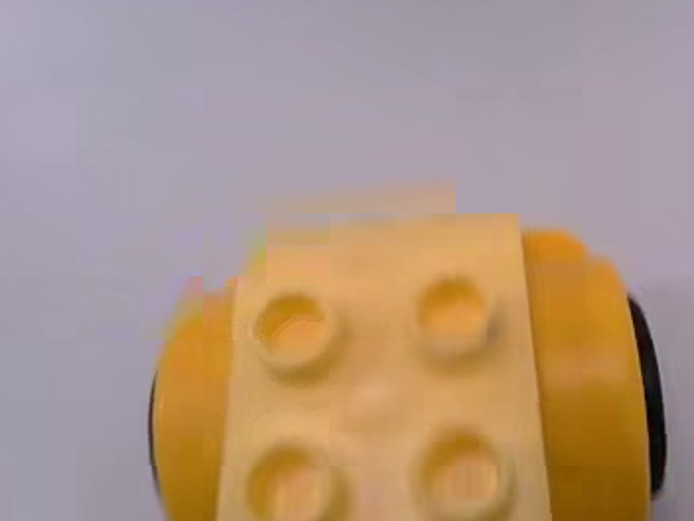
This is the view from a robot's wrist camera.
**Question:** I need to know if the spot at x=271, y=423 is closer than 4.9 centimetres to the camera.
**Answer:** no

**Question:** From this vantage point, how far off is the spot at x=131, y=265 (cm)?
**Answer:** 13.9 centimetres

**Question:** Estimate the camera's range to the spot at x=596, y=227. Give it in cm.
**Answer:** 12.1 centimetres

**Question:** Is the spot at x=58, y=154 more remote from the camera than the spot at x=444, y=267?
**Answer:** yes

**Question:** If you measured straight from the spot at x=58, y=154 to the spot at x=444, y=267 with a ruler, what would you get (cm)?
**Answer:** 10.1 centimetres

